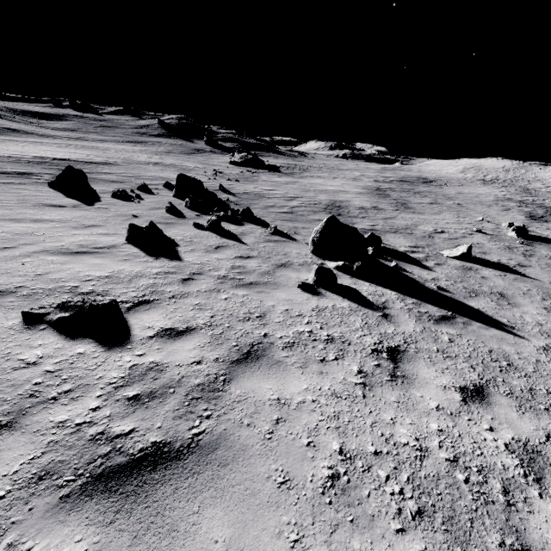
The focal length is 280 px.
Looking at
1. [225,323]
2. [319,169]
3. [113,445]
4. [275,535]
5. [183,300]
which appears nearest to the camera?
[275,535]

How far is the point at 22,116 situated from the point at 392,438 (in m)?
105

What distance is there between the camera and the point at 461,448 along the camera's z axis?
276 centimetres

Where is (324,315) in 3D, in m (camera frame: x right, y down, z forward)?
(0.90, 0.74, 5.12)

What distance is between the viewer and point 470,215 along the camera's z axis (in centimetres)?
2192

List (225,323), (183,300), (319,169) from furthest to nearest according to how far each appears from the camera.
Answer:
(319,169)
(183,300)
(225,323)

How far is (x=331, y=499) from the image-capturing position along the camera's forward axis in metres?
2.12

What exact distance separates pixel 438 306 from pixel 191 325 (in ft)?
18.1

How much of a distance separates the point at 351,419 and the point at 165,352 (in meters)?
2.32

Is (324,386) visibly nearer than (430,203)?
Yes

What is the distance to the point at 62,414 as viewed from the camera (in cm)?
245

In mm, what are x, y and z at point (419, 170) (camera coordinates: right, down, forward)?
(38702, -28304, 73938)

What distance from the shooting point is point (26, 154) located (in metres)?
24.0

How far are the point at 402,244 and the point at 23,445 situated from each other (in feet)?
41.4

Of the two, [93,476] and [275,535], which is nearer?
[275,535]

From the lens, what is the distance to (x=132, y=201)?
13109 mm

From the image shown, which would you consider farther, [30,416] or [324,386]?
[324,386]

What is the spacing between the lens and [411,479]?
2377 millimetres

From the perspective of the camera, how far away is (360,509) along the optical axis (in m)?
2.09

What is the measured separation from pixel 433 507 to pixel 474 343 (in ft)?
11.9

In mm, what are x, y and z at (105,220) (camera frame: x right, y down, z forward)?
(-5805, -1867, 9406)

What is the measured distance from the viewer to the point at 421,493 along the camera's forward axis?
2.27 meters

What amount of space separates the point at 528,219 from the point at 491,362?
25932 millimetres
